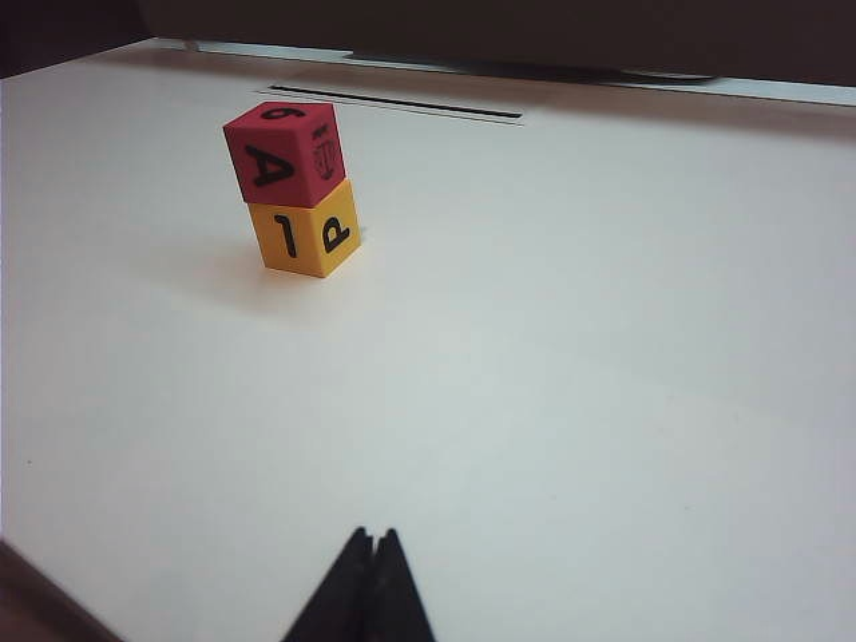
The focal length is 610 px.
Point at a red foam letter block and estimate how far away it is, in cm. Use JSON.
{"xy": [284, 143], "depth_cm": 36.4}
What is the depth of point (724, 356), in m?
0.319
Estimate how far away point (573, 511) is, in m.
0.248
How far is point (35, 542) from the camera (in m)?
0.254
